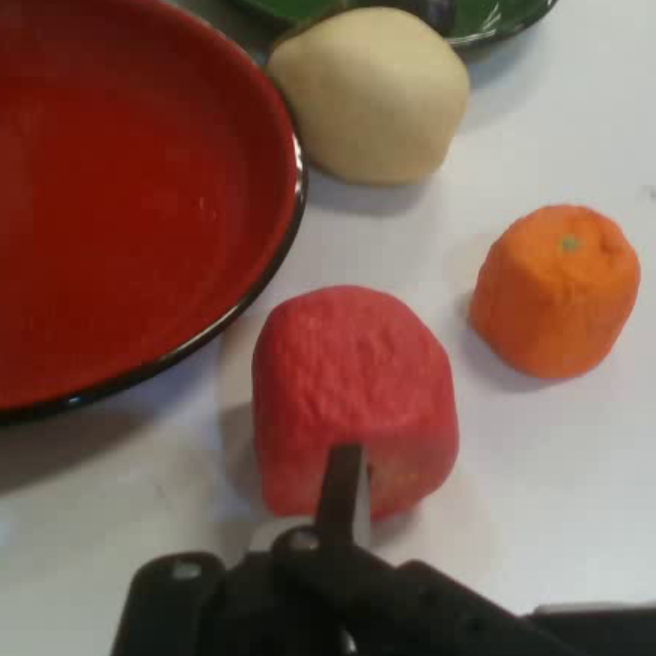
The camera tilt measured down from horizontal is 52°.
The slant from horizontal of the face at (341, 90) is 64°.
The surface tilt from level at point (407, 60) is 11°.
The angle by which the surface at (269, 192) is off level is 54°.
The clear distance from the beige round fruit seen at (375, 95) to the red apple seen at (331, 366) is 10.5cm.
